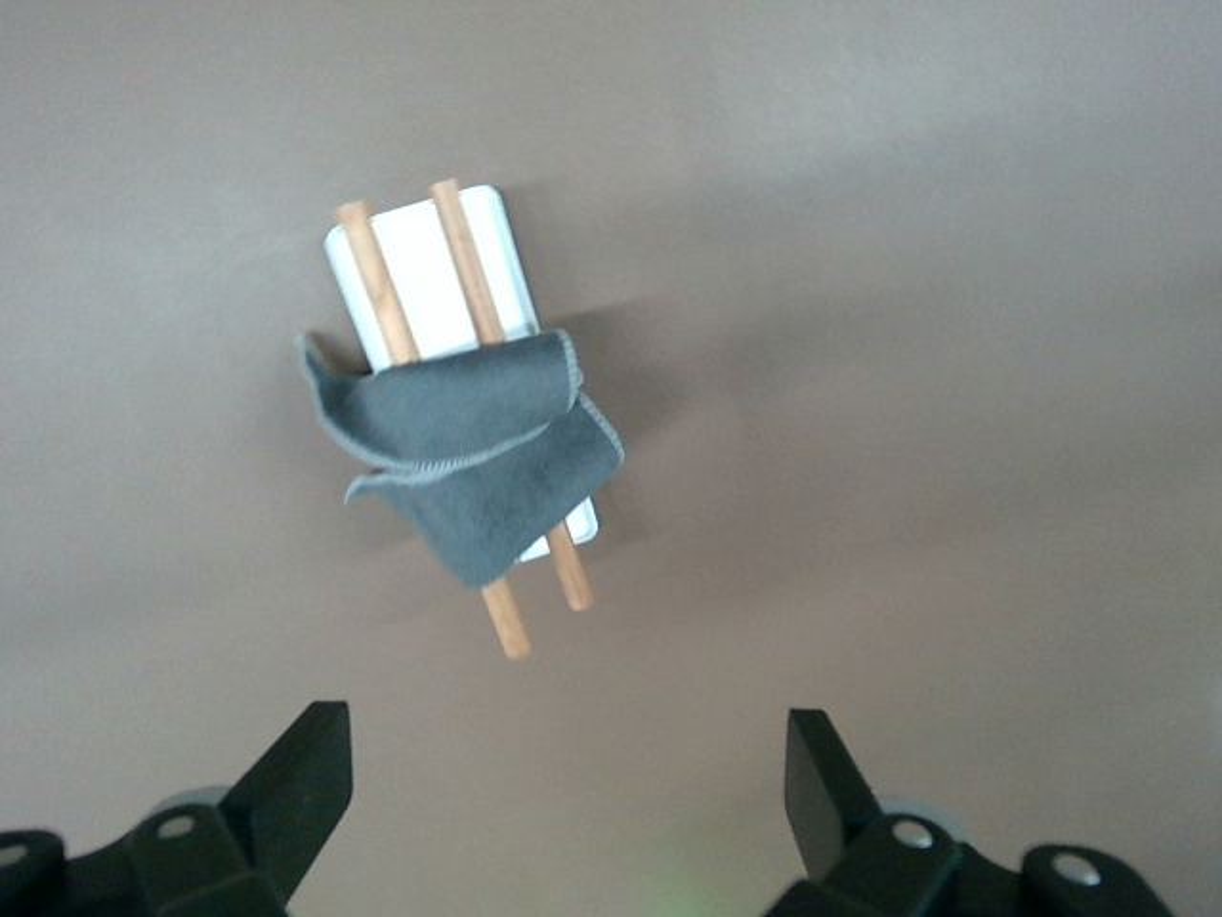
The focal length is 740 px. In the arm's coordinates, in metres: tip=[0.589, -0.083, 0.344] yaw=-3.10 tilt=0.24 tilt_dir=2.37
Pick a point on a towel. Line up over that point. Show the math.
Towel: pixel (485, 440)
Where the gripper would land: (524, 479)
Gap right in the image ≈ -0.018 m
Gap up in the image ≈ 0.022 m
Image right, in the arm's axes = (cos(yaw), sin(yaw)) = (cos(-3.10), sin(-3.10)) = (-0.999, -0.042)
Image up, in the arm's axes = (-sin(yaw), cos(yaw)) = (0.042, -0.999)
Move = gap right × image right + gap up × image up = -0.018 × (-0.999, -0.042) + 0.022 × (0.042, -0.999) = (0.019, -0.021) m
New position = tip + move = (0.589, -0.083) + (0.019, -0.021) = (0.608, -0.104) m
Distance to move = √(0.019² + (-0.021)²) = 0.028 m
Lined up before moving (within 0.02 m)? 0.028 ≥ 0.02, so no
